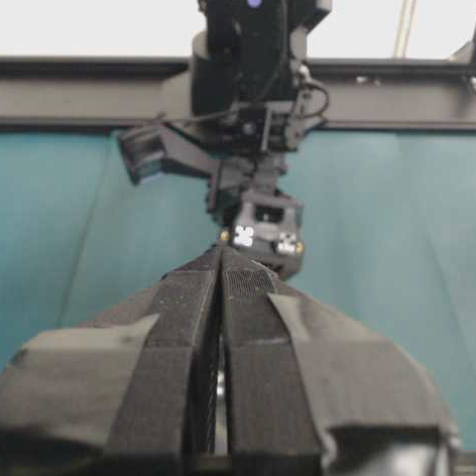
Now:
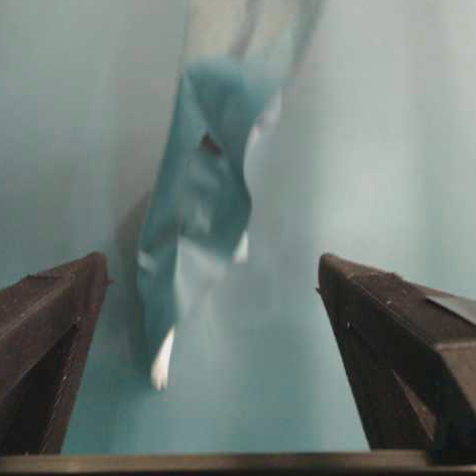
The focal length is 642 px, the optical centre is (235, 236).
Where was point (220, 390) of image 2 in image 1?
out of view
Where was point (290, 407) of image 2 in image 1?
out of view
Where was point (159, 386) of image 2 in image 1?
out of view
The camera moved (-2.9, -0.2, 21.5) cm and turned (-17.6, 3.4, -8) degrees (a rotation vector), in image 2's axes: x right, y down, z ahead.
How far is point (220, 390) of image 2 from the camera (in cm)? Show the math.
Same point in image 1: out of view, so can't triangulate
Depth ≈ 20.2 cm
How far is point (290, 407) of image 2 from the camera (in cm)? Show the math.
Same point in image 1: out of view, so can't triangulate
Depth ≈ 20.2 cm
